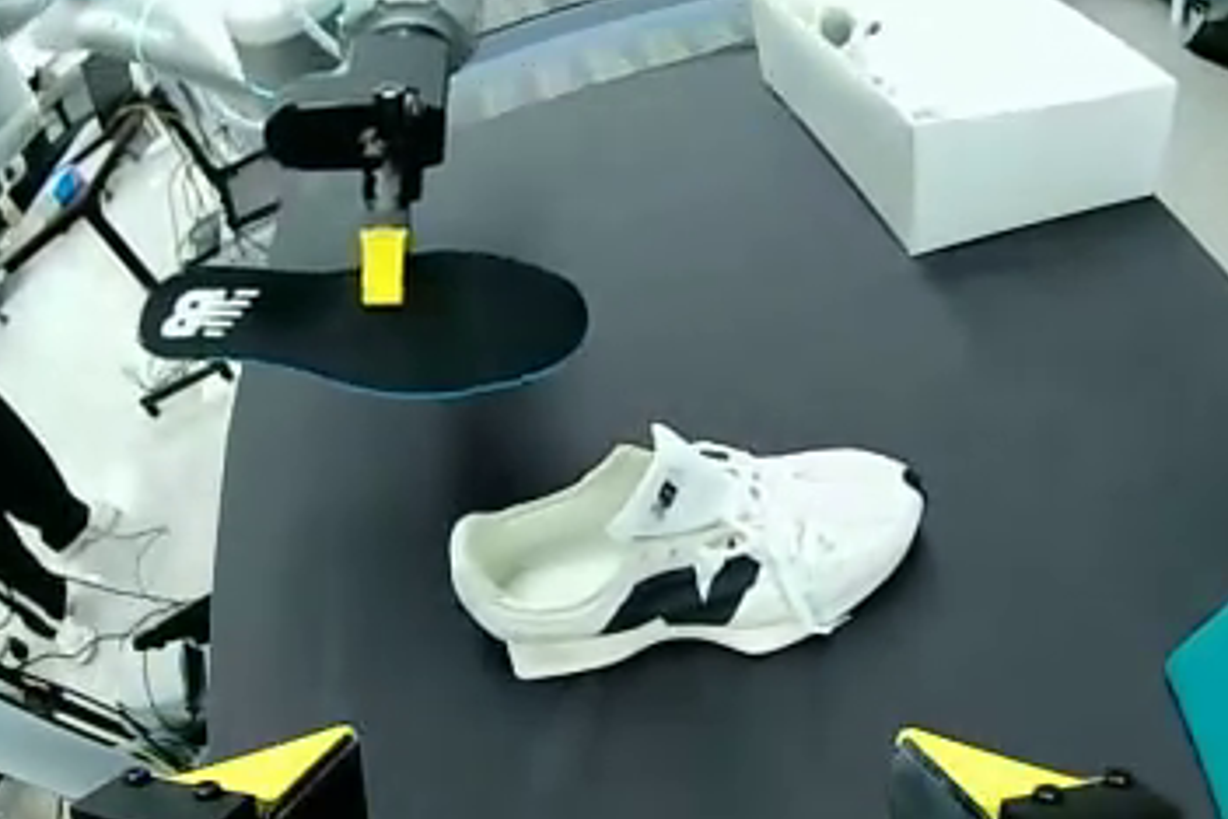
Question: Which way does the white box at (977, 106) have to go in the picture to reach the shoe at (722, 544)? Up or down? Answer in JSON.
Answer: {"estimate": "down"}

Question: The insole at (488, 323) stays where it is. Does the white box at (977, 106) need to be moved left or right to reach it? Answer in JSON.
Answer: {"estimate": "left"}

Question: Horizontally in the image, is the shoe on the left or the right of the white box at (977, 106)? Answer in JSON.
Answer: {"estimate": "left"}

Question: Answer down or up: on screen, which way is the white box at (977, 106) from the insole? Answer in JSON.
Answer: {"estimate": "up"}

